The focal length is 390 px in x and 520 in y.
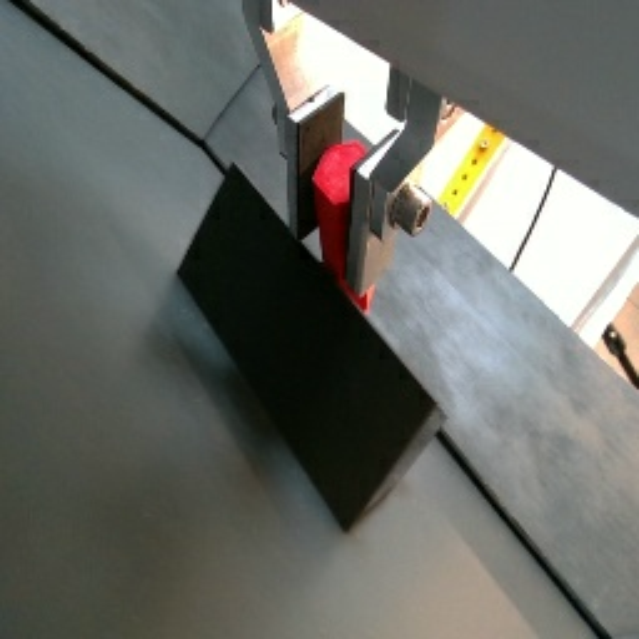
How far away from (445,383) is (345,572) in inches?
10.74

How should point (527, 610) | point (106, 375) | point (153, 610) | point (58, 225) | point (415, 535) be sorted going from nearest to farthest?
point (153, 610) < point (106, 375) < point (58, 225) < point (415, 535) < point (527, 610)

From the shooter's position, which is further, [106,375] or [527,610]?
[527,610]

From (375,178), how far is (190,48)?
457 mm

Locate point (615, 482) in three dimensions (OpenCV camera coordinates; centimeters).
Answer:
(26.7, 10.6, 34.0)

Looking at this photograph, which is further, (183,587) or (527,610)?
(527,610)

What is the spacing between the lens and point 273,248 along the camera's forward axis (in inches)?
6.43

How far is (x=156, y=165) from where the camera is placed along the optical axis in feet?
0.957

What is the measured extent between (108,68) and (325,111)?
34.7 centimetres

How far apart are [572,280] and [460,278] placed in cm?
15.9

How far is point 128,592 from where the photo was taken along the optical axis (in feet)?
0.238

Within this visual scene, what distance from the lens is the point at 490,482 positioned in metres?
0.328

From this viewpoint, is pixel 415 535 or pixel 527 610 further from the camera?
pixel 527 610

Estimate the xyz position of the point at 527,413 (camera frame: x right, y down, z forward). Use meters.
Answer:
(0.203, 0.064, 0.364)

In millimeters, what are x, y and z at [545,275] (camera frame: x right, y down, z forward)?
(298, -45, 496)

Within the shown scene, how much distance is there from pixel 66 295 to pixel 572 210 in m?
0.574

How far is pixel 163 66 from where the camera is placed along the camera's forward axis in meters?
0.436

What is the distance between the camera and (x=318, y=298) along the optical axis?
5.99 inches

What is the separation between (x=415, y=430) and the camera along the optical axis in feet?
0.432

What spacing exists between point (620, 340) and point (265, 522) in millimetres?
751

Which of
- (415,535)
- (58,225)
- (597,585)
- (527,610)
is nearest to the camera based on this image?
(58,225)

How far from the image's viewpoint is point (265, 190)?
18.57 inches

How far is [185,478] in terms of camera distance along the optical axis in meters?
0.103
